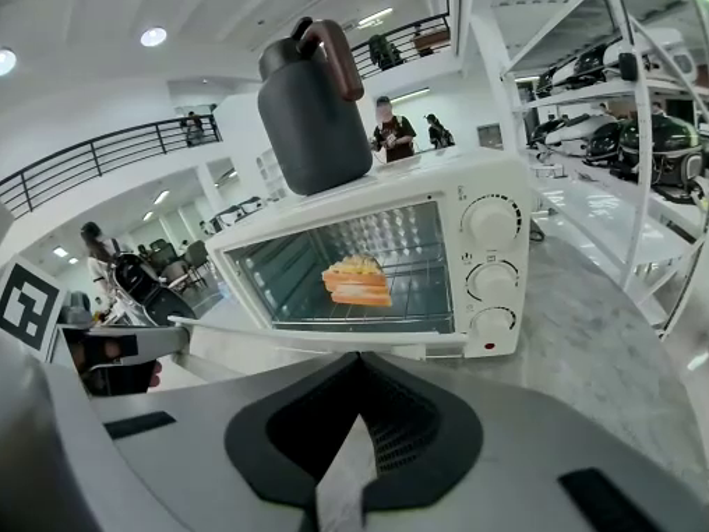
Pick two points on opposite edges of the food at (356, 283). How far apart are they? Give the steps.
Real size ≈ 8.0 cm
Edge pixels: (356, 254), (356, 305)
Size in pixels = 305 - 254 = 51 px
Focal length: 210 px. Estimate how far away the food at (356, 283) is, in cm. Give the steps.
Distance from the camera = focal length * real size / size in pixels = 210 * 8.0 / 51 = 32.9 cm
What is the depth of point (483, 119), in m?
3.825
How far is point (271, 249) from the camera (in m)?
0.394
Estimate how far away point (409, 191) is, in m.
0.175
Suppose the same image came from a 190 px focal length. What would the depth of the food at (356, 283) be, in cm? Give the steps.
Distance from the camera = focal length * real size / size in pixels = 190 * 8.0 / 51 = 29.8 cm
